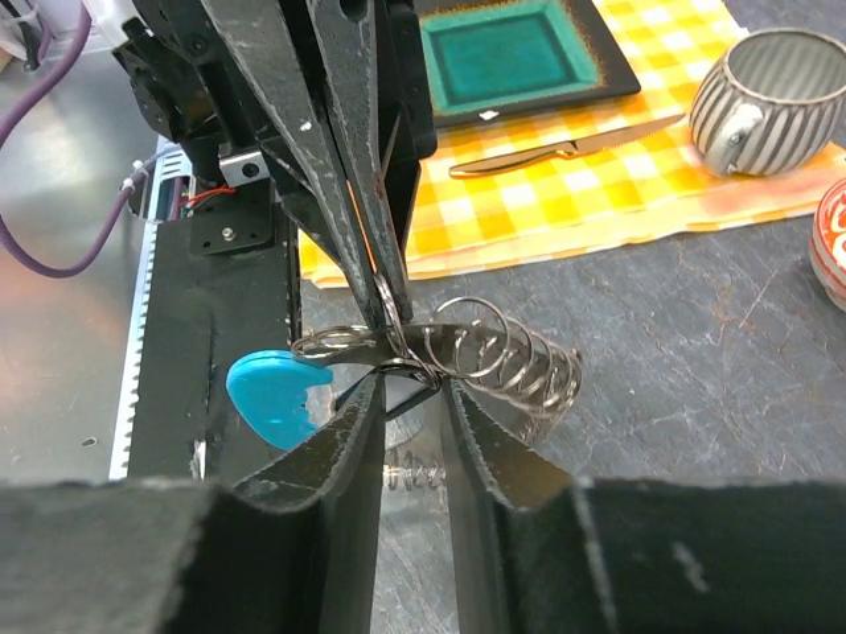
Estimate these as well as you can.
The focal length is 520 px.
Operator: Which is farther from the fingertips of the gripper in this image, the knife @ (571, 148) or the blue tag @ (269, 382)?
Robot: knife
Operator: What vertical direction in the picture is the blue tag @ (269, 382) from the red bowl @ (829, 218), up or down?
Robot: down
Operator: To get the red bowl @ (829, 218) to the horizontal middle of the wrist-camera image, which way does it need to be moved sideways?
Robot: left
